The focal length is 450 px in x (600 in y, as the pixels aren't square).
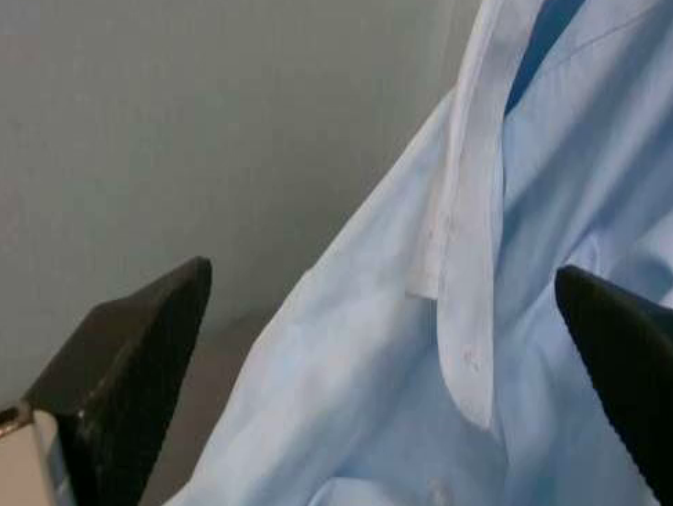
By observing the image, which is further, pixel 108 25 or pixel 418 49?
pixel 418 49

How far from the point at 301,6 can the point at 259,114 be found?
9.1 cm

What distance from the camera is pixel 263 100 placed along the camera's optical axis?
1.526ft

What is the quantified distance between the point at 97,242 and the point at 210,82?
0.152m

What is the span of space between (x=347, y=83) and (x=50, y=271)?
330 millimetres

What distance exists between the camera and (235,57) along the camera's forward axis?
437mm

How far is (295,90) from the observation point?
0.482 metres

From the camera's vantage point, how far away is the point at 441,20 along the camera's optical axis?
0.563 meters

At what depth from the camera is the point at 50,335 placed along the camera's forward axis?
16.22 inches

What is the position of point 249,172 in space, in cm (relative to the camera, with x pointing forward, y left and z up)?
(48.2, 9.2, 6.4)

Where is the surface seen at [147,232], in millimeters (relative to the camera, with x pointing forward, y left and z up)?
(437, 182, 14)

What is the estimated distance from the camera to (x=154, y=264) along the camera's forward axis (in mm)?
450

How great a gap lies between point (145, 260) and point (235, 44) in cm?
17.9

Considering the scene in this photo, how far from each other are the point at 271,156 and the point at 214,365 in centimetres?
17.6

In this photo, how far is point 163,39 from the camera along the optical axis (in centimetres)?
39.7

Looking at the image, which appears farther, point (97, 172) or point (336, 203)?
point (336, 203)

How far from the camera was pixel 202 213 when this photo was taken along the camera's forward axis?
0.463 meters

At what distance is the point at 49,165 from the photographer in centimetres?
37.4

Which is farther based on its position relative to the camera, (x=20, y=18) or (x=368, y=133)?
(x=368, y=133)

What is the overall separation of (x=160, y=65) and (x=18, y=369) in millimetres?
242

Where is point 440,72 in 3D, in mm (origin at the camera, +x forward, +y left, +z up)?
(583, -134, 174)
